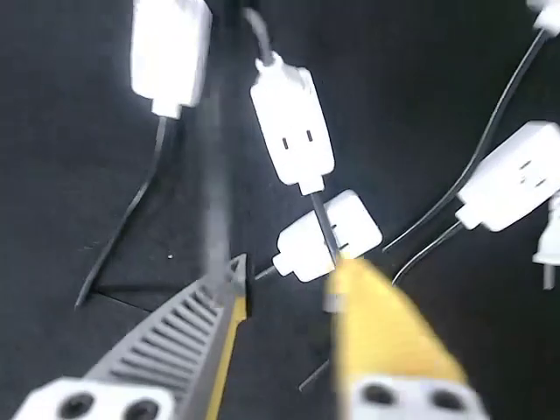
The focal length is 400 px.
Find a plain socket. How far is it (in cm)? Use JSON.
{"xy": [169, 52], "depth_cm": 18.4}
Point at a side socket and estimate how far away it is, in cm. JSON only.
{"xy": [513, 180], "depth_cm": 19.0}
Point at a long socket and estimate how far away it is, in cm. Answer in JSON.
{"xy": [292, 132], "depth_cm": 18.7}
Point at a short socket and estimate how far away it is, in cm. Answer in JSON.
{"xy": [333, 234], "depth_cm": 20.1}
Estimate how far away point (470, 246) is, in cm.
22.1
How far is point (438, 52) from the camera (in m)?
0.20
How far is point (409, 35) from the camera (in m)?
0.20
